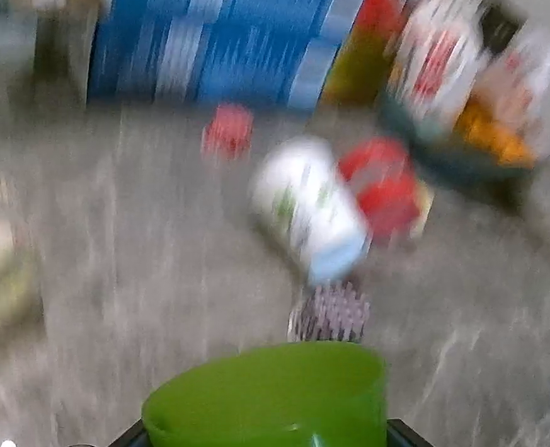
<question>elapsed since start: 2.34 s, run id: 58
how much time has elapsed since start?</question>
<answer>2.34 s have elapsed since start.</answer>
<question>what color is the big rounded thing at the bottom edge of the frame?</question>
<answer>It's bright green.</answer>
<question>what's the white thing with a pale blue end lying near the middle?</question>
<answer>a plastic jar or bottle</answer>
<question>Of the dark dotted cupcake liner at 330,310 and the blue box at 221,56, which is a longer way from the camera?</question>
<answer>blue box</answer>
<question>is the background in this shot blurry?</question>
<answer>yes, quite blurry</answer>
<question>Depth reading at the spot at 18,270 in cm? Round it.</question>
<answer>22</answer>
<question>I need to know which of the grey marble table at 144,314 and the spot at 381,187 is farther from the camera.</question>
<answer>spot at 381,187</answer>
